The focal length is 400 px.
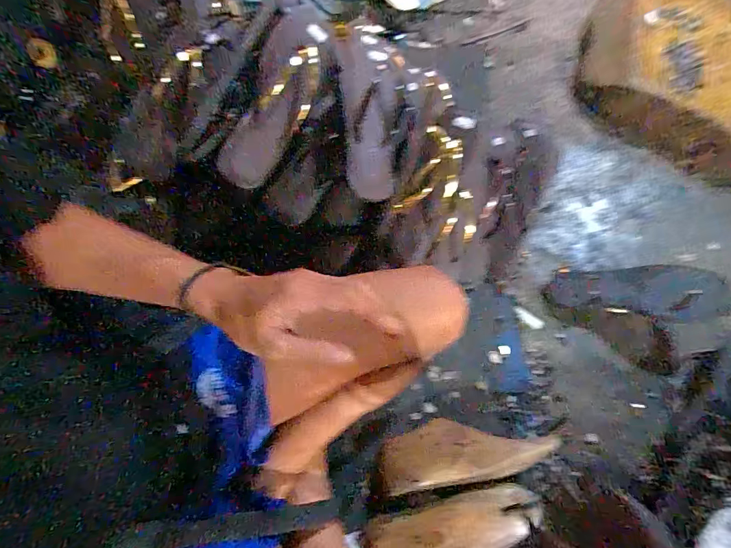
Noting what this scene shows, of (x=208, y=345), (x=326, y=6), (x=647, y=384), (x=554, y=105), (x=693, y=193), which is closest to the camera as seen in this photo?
(x=208, y=345)

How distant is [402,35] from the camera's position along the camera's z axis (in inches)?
36.13

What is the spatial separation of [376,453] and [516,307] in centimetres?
33.5

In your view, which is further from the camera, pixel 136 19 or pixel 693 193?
pixel 693 193

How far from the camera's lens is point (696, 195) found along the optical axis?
72.4 centimetres

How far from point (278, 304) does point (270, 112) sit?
36.2 centimetres

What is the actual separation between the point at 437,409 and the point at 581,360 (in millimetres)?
254

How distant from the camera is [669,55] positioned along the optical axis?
78.8 centimetres

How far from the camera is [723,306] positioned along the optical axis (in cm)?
58.9

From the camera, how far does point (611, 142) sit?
77.7 cm

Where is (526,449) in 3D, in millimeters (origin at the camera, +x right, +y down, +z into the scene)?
(214, 232, 513)

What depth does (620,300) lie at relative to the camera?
2.125 ft

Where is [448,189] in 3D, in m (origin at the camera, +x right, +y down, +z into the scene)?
(0.122, -0.122, 0.574)

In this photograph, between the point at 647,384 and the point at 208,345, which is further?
the point at 647,384

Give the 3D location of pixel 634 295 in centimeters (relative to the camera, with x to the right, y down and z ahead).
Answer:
(44.5, 3.6, 64.1)

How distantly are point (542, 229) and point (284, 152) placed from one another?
47.4 cm

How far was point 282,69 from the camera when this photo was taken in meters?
0.544

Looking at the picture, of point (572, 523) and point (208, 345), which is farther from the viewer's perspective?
point (572, 523)

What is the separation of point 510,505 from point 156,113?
2.412 feet

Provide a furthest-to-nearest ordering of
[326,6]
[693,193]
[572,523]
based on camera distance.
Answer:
[326,6] > [693,193] > [572,523]

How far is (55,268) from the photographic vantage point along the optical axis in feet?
1.213

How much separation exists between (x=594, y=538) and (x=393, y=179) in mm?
548

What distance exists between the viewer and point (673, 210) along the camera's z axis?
0.718m
